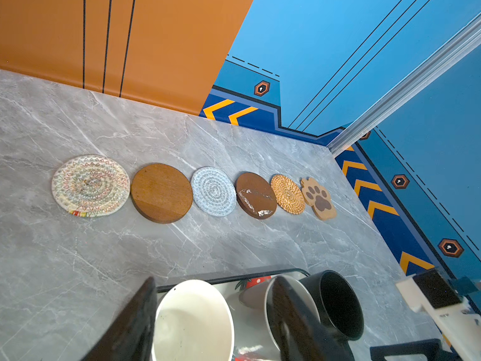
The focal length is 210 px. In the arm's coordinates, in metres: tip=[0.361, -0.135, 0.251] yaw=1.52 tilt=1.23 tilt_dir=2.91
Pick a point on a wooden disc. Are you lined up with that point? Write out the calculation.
Wooden disc: at (161, 188)
Where the gripper would land if lowered vertically: (124, 340)
Error right in the image ≈ 0.007 m
Error up in the image ≈ 0.201 m
Image right, in the arm's axes = (cos(yaw), sin(yaw)) = (cos(1.52), sin(1.52)) = (0.051, 0.999)
Image up, in the arm's axes = (-sin(yaw), cos(yaw)) = (-0.999, 0.051)
Move = error right · image right + error up · image up = 0.007 · (0.051, 0.999) + 0.201 · (-0.999, 0.051) = (-0.200, 0.017) m
Goal = tip + move = (0.361, -0.135) + (-0.200, 0.017) = (0.161, -0.118) m
Length of the move = √((-0.200)² + 0.017²) = 0.201 m
Lined up (within 0.02 m)? 0.201 ≥ 0.02, so no
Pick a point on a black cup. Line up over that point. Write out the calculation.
Black cup: at (333, 294)
Where the gripper would land if lowered vertically: (124, 340)
Error right in the image ≈ 0.289 m
Error up in the image ≈ 0.055 m
Image right, in the arm's axes = (cos(yaw), sin(yaw)) = (cos(1.52), sin(1.52)) = (0.051, 0.999)
Image up, in the arm's axes = (-sin(yaw), cos(yaw)) = (-0.999, 0.051)
Move = error right · image right + error up · image up = 0.289 · (0.051, 0.999) + 0.055 · (-0.999, 0.051) = (-0.040, 0.292) m
Goal = tip + move = (0.361, -0.135) + (-0.040, 0.292) = (0.321, 0.157) m
Length of the move = √((-0.040)² + 0.292²) = 0.295 m
Lined up already (within 0.02 m)? 0.295 ≥ 0.02, so no
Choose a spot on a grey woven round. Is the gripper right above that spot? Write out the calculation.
Grey woven round: at (214, 190)
Where the gripper would land if lowered vertically: (124, 340)
Error right in the image ≈ 0.111 m
Error up in the image ≈ 0.232 m
Image right, in the arm's axes = (cos(yaw), sin(yaw)) = (cos(1.52), sin(1.52)) = (0.051, 0.999)
Image up, in the arm's axes = (-sin(yaw), cos(yaw)) = (-0.999, 0.051)
Move = error right · image right + error up · image up = 0.111 · (0.051, 0.999) + 0.232 · (-0.999, 0.051) = (-0.226, 0.123) m
Goal = tip + move = (0.361, -0.135) + (-0.226, 0.123) = (0.135, -0.012) m
Length of the move = √((-0.226)² + 0.123²) = 0.257 m
Lined up (within 0.02 m)? 0.257 ≥ 0.02, so no
